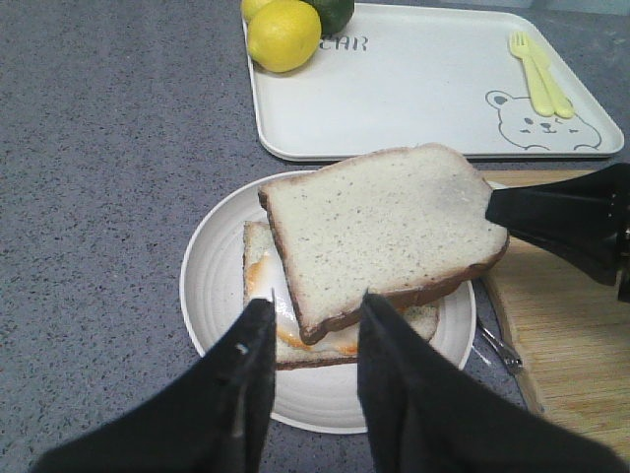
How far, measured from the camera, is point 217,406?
0.229 ft

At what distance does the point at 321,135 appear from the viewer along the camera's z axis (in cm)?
45.3

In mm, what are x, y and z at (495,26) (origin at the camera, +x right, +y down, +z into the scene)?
(234, -245, 633)

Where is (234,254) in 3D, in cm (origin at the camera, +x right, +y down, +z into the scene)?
(-5.9, 2.9, 35.0)

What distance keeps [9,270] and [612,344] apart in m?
0.412

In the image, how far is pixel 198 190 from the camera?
1.280 feet

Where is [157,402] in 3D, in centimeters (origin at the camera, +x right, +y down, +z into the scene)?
(-2.3, 2.7, 7.1)

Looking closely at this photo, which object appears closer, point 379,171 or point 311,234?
point 311,234

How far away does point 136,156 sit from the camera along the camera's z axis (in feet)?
1.326

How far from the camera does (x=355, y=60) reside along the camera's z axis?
540 millimetres

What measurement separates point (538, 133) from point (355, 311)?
1.115ft

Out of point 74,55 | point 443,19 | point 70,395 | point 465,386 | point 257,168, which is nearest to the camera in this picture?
point 465,386

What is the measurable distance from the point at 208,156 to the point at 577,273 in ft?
1.019

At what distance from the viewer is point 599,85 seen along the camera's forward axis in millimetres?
585

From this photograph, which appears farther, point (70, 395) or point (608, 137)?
point (608, 137)

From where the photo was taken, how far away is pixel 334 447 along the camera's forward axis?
11.20 inches

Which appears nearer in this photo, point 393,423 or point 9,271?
point 393,423

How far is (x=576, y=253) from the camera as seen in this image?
260 millimetres

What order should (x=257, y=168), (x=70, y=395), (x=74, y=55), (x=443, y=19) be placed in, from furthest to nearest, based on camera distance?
1. (x=443, y=19)
2. (x=74, y=55)
3. (x=257, y=168)
4. (x=70, y=395)

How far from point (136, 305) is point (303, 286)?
121 millimetres

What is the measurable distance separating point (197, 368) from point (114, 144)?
37.0 cm

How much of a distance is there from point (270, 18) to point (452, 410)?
0.458 metres

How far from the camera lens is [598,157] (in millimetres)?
486
